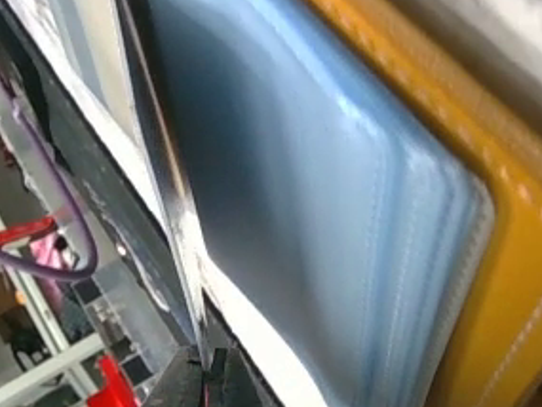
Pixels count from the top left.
range the light-blue sleeves at <297, 181> to the card at <164, 162>: 50 mm
straight-line distance point <234, 42> to point <480, 92>: 37 mm
distance camera to the light-blue sleeves at <297, 181>: 100 mm
the card at <164, 162> z distance from camera: 144 mm
